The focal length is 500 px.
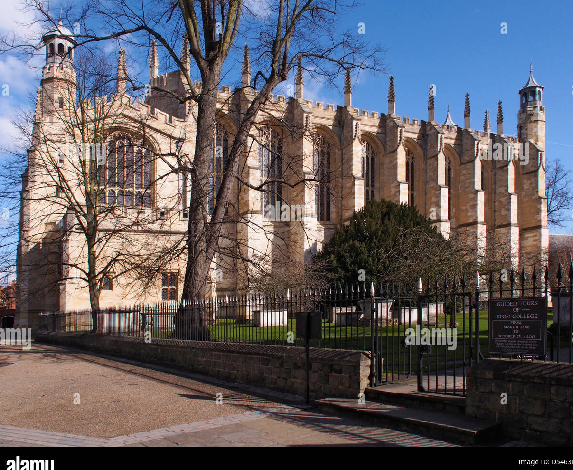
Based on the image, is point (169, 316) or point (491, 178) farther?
point (491, 178)

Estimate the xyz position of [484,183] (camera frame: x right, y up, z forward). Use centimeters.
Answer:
(1618, 418, 4049)

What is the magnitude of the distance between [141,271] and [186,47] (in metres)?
8.62

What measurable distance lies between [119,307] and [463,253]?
571 inches

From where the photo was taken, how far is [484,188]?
1594 inches

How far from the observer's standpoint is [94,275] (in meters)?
18.7

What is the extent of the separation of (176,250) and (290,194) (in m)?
19.3

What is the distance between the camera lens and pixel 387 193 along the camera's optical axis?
3504 centimetres

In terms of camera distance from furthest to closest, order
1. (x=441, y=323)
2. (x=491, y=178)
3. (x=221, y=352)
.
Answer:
1. (x=491, y=178)
2. (x=441, y=323)
3. (x=221, y=352)

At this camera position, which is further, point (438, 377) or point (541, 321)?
point (438, 377)

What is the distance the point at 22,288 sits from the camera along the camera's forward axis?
2345 centimetres

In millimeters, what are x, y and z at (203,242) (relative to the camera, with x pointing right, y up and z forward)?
(-2105, -181, 12660)

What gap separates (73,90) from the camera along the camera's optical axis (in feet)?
70.4

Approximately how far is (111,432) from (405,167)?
104ft

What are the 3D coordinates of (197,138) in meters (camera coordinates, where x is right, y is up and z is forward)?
(-2.28, 2.49, 12.86)

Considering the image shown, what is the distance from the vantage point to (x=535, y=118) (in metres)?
41.8

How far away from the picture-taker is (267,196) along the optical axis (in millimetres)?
32770

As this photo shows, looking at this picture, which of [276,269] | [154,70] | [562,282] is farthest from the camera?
[154,70]

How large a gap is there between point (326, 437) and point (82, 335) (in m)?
14.2

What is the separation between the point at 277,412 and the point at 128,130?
20781mm

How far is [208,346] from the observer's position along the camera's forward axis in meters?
11.1

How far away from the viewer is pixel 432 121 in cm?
3739
